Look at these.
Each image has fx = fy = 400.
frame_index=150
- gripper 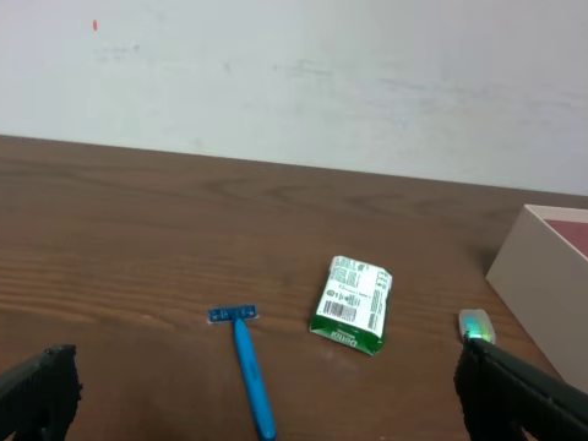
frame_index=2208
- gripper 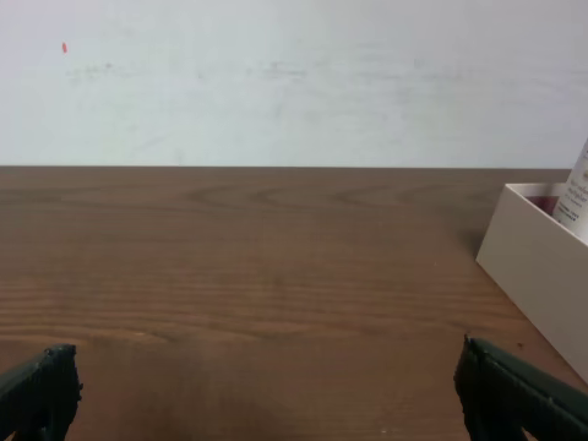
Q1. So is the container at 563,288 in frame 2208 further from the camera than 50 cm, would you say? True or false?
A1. False.

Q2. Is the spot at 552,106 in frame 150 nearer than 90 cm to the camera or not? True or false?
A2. True.

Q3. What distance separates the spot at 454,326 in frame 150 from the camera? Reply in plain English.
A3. Somewhere near 36.9 cm.

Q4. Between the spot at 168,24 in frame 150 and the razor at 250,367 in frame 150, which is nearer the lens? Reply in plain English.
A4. Looks like the razor at 250,367 in frame 150.

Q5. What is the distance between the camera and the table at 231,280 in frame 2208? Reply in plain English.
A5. Around 37.7 cm.

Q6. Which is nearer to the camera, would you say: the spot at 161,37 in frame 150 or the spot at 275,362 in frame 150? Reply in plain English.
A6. Pretty sure it's the spot at 275,362 in frame 150.

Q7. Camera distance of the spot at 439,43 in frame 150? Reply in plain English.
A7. I'd estimate 55.6 cm.

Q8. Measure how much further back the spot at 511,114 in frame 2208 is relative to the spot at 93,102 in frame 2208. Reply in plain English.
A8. by 11.5 cm

